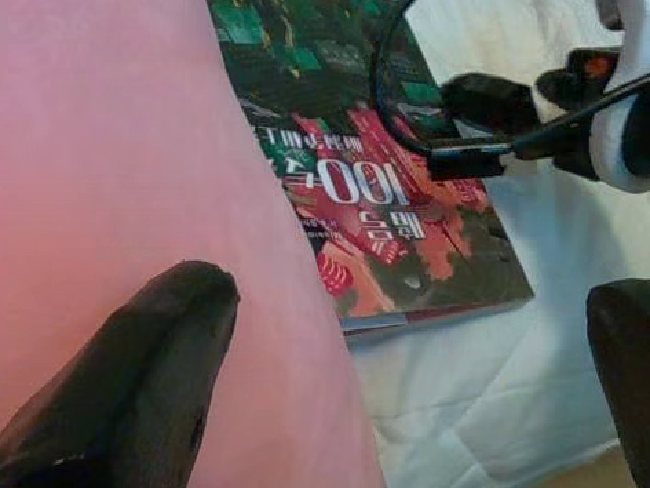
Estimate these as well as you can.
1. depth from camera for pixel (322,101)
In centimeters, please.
25.7 centimeters
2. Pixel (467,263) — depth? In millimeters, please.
249 millimeters
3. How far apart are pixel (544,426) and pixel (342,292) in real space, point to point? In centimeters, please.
12.4 centimeters
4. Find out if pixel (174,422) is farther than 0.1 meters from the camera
no
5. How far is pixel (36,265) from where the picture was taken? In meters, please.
0.106 meters
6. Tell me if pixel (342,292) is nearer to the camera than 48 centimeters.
yes
